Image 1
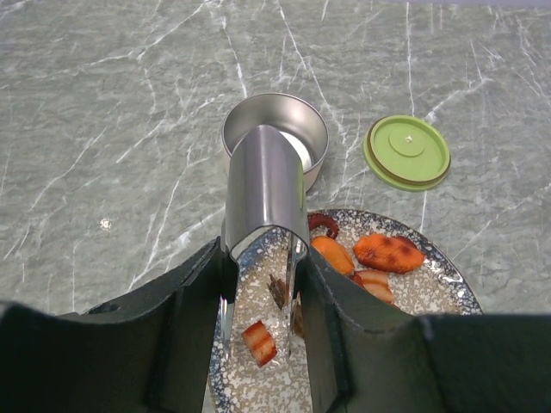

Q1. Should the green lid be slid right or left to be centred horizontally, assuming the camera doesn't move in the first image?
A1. Left

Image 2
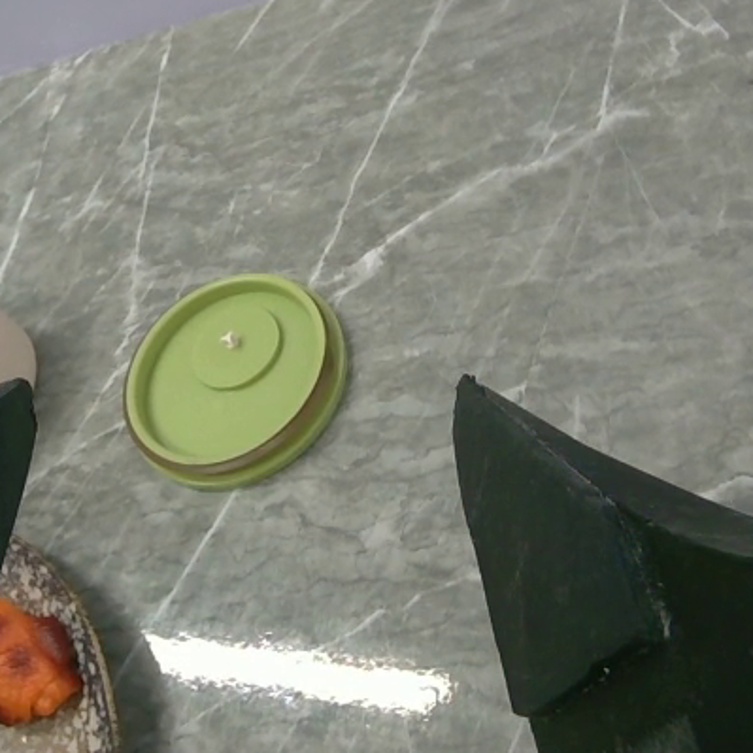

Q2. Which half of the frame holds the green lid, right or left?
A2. Left

